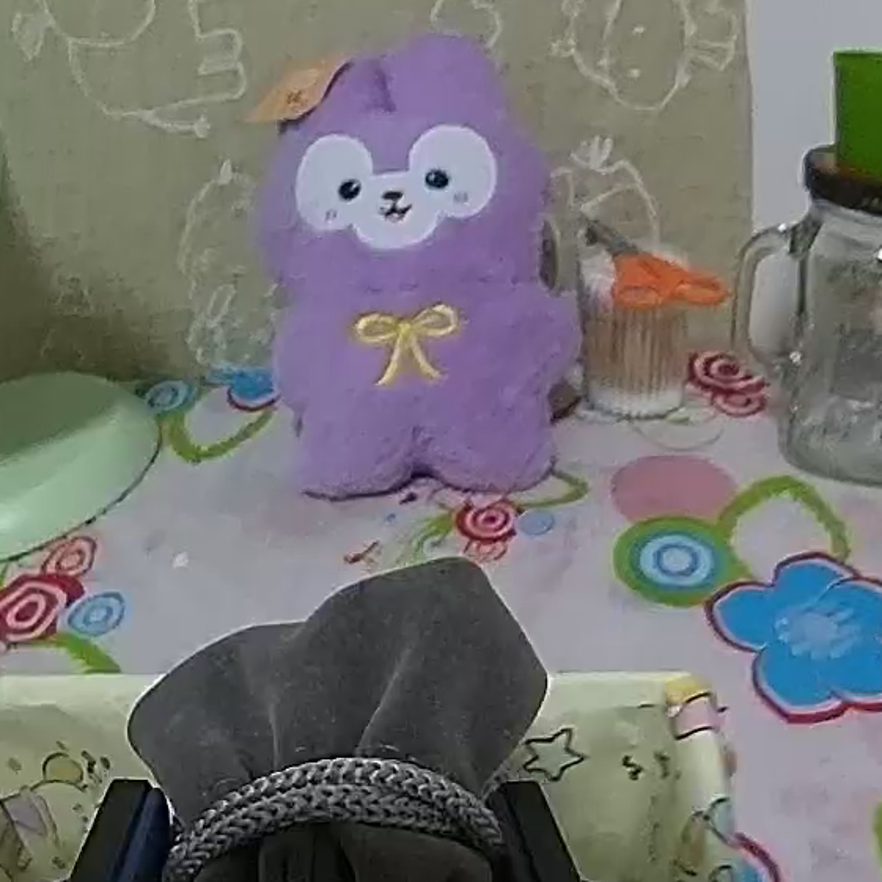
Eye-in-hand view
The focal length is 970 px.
Q: If this photo were converted to a disparity image with closer points shown lighter, which would be darker, the purple plush or the grey velvet drawstring pouch?
A: the purple plush
Q: With pixel rows counted downward from the top edge, which has the smaller row number, the purple plush or the grey velvet drawstring pouch?
A: the purple plush
